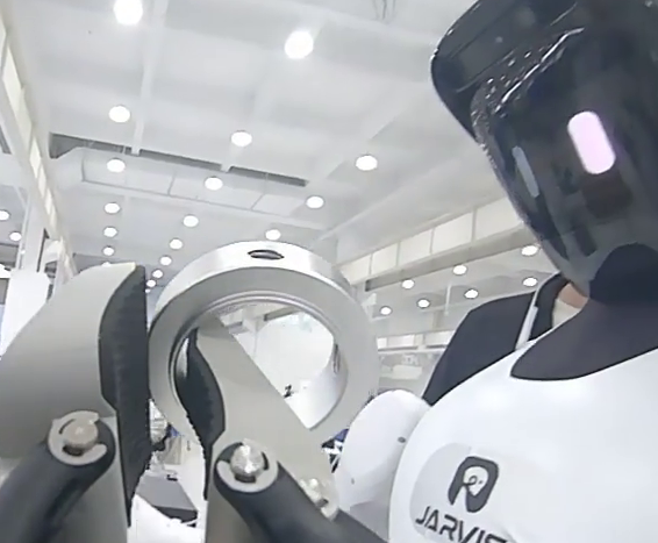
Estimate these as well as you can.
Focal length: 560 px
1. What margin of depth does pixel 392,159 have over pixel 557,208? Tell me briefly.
About 8.94 m further away.
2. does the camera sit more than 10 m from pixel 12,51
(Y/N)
N
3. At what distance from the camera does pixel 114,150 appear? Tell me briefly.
9.02 m from the camera.
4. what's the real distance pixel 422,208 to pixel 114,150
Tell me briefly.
5.25 m
